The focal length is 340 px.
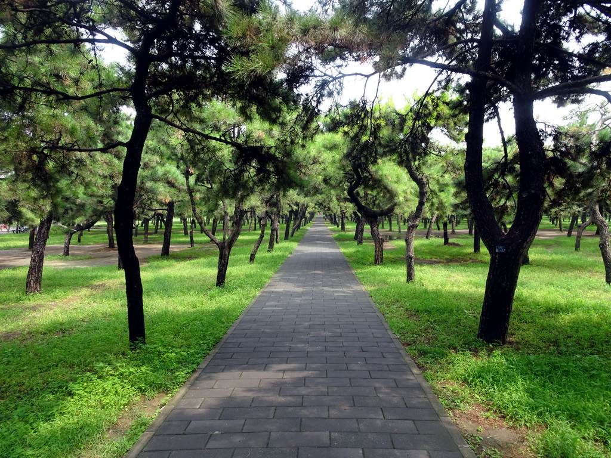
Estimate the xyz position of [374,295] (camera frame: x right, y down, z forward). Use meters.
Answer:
(1.84, 1.78, 9.08)

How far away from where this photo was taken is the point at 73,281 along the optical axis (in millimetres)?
12031

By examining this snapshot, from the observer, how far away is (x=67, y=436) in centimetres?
311

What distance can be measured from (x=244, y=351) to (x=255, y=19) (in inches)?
176

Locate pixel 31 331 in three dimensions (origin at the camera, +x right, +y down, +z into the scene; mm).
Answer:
(-5287, 1989, 6562)

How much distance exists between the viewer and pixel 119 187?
4.78m

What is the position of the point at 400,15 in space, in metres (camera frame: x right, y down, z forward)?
(1.38, -3.13, 4.96)

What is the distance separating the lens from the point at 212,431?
314cm

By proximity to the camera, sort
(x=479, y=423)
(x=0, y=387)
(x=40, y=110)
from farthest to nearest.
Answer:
(x=40, y=110) > (x=0, y=387) > (x=479, y=423)

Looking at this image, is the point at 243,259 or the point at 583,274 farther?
the point at 243,259

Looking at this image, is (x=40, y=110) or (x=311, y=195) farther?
(x=311, y=195)

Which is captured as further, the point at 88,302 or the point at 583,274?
the point at 583,274

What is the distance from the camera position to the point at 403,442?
9.75 ft

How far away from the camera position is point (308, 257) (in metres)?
18.4

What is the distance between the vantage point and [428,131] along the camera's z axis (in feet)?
26.1

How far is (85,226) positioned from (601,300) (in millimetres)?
20597

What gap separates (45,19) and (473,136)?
21.1 feet

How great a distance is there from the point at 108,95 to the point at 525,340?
8.08 metres

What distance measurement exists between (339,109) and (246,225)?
60.6 m

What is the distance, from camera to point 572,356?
483cm

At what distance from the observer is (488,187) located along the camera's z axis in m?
6.80

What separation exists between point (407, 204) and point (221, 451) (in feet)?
45.9

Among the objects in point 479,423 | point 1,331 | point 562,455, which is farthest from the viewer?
point 1,331
